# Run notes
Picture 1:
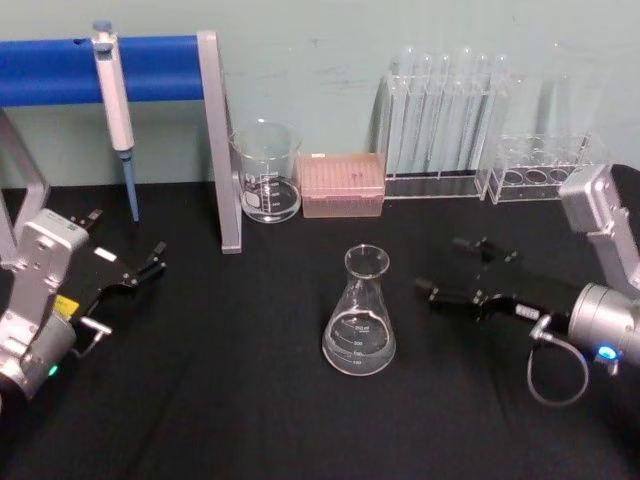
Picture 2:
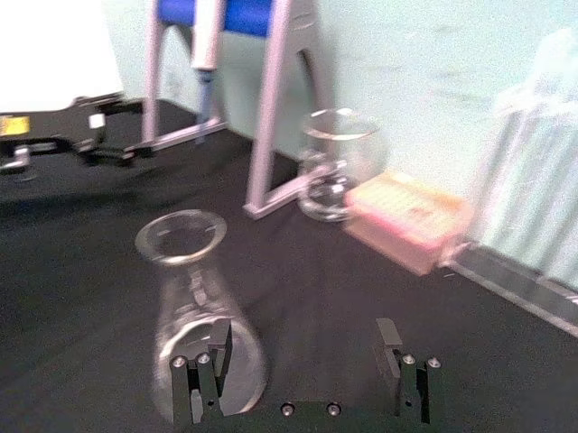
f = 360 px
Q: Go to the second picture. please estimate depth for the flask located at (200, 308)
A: 9 inches
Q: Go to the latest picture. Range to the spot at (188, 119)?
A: 30 inches
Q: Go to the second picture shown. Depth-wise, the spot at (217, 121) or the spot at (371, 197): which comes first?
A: The spot at (371, 197)
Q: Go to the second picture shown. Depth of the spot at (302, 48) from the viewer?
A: 15 inches
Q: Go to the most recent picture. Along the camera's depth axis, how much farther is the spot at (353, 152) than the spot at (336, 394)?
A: 5 inches
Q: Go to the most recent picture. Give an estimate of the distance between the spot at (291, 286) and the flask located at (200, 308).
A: 6 inches
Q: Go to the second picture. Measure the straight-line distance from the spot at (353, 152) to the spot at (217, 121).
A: 15 inches
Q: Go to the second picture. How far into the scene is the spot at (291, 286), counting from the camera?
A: 14 inches
